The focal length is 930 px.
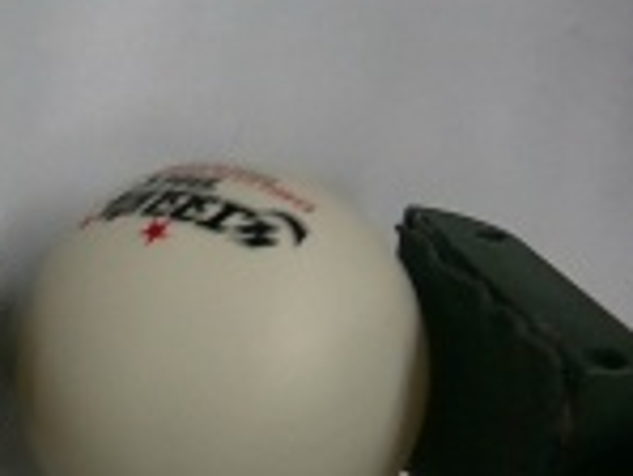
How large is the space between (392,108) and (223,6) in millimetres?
26

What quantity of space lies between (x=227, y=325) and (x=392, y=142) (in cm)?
6.2

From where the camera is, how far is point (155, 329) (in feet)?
0.224

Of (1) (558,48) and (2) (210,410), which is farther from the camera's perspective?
(1) (558,48)

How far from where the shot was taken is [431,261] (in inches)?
3.50

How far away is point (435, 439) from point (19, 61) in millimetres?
67

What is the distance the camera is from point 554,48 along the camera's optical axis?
13.5cm

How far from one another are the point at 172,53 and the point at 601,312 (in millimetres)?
64

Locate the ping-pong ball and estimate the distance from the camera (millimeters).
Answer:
(223, 367), 68 millimeters

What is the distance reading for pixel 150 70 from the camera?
0.385ft

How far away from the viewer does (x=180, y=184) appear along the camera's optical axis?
7.7cm

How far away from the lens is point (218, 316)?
0.225 ft

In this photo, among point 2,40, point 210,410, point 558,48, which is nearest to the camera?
point 210,410

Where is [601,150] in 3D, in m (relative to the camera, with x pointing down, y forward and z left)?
(-0.011, 0.134, -0.036)

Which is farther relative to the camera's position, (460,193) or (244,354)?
(460,193)

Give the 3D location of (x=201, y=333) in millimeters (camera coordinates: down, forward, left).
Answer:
(7, 68, 9)

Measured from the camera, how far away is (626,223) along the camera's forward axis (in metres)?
0.133

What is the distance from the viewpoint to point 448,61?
0.426 ft
